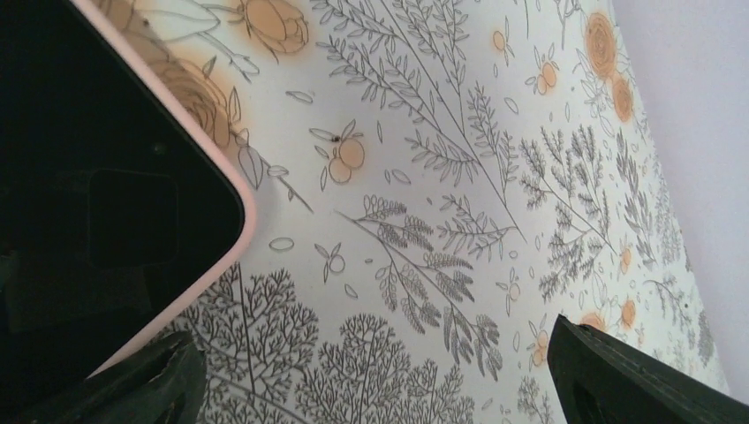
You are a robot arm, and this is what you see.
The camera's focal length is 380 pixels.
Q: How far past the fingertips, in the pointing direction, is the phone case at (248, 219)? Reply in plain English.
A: For the fingertips to be even with the phone case at (248, 219), the arm must advance 2 centimetres.
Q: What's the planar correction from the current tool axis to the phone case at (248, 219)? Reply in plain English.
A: In the gripper's own frame, pointing the fingers straight at the phone case at (248, 219) calls for a shift of 4 centimetres to the left and 3 centimetres up.
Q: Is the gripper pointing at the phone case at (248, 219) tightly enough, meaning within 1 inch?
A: no
